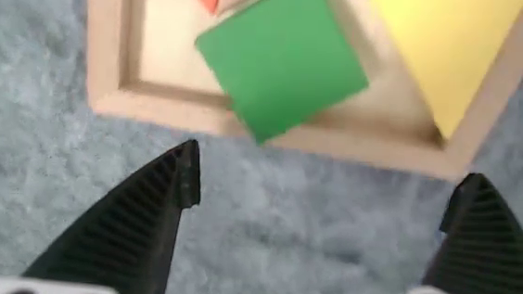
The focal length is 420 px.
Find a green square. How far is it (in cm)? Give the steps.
Pixel: (283, 57)
Endpoints: (224, 90), (341, 27)
Size in the image = √((341 − 224)² + (90 − 27)²) = 133 px
True size ≈ 3.8 cm
Distance from the camera = focal length × true size ÷ size in the image = 420 × 3.8 ÷ 133 = 12.0 cm
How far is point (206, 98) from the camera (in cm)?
13.7
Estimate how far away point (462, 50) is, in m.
0.118
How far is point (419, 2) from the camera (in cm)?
11.2
